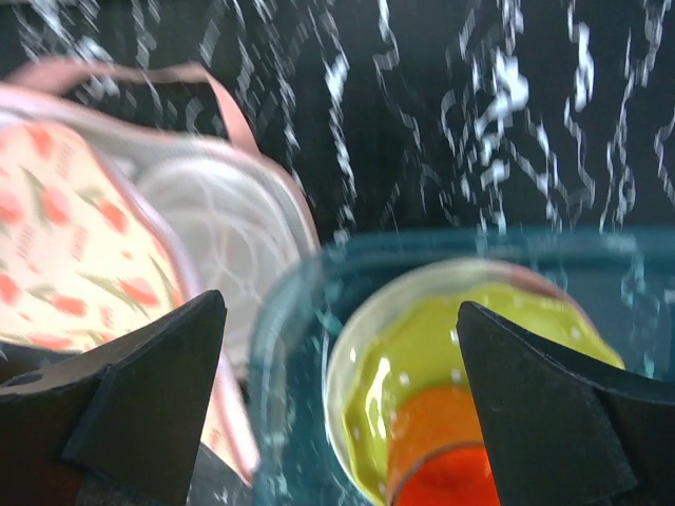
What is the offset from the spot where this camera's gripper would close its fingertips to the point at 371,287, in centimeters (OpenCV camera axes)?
(2.4, 0.3, 16.3)

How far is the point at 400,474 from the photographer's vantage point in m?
0.218

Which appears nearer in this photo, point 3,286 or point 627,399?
point 627,399

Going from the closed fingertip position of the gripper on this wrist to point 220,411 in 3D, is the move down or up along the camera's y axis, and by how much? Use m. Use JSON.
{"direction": "down", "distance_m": 0.057}

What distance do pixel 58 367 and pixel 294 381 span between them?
0.247 metres

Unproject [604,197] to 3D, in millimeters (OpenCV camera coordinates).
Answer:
(193, -44, 300)

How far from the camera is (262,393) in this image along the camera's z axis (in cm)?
24.0

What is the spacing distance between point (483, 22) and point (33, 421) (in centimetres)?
33.9

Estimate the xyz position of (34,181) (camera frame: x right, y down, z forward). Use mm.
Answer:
(-209, -51, 277)

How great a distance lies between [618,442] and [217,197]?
284 mm

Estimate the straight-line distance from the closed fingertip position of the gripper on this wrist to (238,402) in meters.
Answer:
0.092

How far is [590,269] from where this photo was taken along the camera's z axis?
0.304 metres

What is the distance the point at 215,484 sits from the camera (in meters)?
0.337

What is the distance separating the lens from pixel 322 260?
233 mm

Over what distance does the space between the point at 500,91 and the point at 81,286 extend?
32.2cm

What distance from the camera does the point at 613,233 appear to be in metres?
0.301

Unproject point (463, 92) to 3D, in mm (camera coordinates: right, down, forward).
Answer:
(89, -121, 300)

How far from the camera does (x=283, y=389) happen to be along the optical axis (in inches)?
12.86

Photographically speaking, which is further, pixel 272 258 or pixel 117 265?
pixel 272 258

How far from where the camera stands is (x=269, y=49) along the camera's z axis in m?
0.306

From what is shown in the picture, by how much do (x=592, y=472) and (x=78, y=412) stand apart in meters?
0.088

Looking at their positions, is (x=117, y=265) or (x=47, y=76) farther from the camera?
(x=47, y=76)

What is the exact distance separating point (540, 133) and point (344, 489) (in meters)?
0.314

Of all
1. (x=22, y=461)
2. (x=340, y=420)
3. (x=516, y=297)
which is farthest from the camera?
(x=340, y=420)

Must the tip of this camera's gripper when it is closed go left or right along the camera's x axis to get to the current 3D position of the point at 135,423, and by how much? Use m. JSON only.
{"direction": "left", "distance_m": 0.042}

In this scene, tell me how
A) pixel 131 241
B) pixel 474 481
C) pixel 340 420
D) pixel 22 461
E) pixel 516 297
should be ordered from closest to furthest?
pixel 22 461
pixel 474 481
pixel 131 241
pixel 516 297
pixel 340 420

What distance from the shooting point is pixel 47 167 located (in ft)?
0.890
